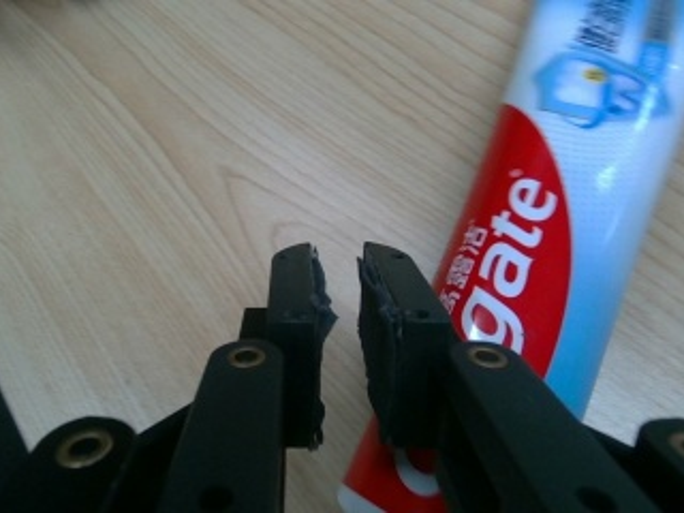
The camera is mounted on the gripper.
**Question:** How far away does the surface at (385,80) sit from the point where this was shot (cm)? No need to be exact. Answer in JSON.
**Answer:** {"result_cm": 17}

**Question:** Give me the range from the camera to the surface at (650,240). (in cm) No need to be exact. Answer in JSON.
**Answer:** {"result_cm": 13}

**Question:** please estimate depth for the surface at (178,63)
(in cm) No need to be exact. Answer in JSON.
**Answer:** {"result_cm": 19}

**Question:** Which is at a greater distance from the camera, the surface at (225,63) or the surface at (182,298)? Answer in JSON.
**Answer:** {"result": "surface at (225,63)"}

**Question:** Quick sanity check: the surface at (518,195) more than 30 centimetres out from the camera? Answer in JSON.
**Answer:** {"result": false}

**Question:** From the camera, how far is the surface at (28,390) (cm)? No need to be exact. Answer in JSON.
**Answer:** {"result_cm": 14}

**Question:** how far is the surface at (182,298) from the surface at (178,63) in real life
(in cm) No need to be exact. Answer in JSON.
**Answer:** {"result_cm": 10}

